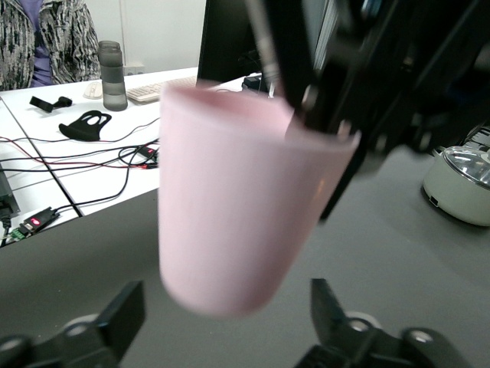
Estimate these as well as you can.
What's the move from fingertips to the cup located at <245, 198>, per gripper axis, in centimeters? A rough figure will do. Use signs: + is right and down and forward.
[+1, -6, -2]
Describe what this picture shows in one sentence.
A robot gripper holds a pink cup above a dark grey table, with a lidded pot to the right and a white desk with cables, a bottle and a seated person behind.
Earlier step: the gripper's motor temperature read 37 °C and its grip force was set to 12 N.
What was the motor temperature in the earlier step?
The motor temperature was 37 °C.
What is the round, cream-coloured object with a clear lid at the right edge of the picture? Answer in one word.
Pot
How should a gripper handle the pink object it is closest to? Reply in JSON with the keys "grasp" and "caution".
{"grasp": "hold it by the rim or around the sides", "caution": "grip gently and keep it upright"}
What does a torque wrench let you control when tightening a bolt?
How much torque is applied
